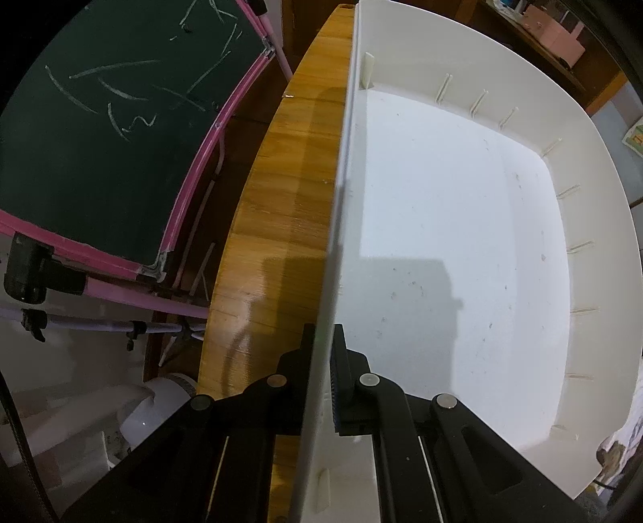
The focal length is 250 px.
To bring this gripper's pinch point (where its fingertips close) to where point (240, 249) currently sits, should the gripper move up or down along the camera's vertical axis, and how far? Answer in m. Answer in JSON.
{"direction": "up", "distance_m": 0.046}

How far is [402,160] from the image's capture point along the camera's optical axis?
0.15 metres

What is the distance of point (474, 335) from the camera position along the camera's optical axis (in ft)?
0.43

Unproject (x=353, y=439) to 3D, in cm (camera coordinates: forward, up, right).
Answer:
(11.4, -9.6, 1.8)

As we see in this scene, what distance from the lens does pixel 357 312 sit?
0.13 meters

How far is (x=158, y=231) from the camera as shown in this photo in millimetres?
259

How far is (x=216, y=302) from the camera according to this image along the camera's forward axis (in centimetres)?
13.1

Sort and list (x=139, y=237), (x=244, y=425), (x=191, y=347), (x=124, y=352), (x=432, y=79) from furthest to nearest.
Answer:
1. (x=191, y=347)
2. (x=124, y=352)
3. (x=139, y=237)
4. (x=432, y=79)
5. (x=244, y=425)

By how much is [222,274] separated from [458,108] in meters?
0.23

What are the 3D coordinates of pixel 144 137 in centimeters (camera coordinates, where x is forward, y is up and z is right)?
(20.4, 15.5, -21.0)

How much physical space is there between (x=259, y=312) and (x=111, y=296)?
0.21m

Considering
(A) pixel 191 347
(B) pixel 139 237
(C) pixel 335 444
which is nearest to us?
(C) pixel 335 444

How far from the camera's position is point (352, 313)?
13.1 centimetres

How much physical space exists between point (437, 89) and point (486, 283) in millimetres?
159

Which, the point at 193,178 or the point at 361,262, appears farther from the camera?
the point at 193,178

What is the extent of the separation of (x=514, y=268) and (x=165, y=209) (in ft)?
1.21

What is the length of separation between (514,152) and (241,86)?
16.39 inches

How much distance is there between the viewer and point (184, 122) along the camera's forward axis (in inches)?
9.94

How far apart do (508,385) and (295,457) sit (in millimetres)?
153

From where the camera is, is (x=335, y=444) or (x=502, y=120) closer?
(x=335, y=444)

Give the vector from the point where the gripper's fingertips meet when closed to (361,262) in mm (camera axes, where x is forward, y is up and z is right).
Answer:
(6, 38, 22)

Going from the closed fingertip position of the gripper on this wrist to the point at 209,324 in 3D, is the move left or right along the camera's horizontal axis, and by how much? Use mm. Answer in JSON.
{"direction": "left", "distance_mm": 64}

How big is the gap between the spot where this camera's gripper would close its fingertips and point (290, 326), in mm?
17

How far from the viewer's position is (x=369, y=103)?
160mm

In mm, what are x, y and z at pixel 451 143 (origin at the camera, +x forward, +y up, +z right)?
(158, 98, 102)

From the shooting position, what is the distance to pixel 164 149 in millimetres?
237
